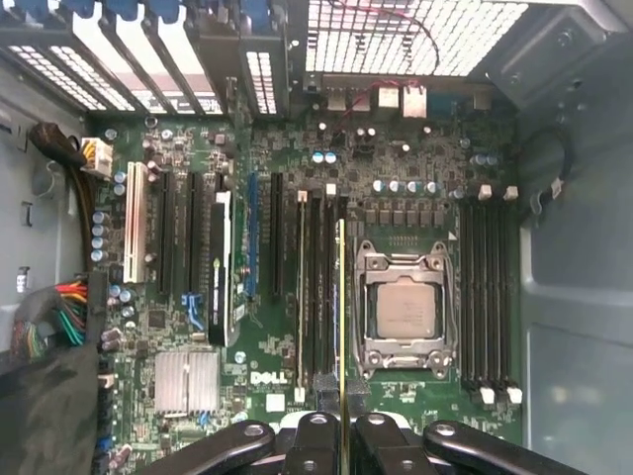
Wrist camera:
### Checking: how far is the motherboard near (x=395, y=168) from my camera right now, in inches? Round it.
Somewhere near 12 in.

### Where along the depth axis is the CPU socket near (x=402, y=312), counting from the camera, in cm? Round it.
Estimated at 29 cm.

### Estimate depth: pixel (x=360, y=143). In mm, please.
Roughly 298 mm.

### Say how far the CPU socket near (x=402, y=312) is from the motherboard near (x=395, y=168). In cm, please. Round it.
I get 11 cm.

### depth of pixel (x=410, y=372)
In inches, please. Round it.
Roughly 11 in.

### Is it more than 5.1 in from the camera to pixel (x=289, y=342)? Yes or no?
yes

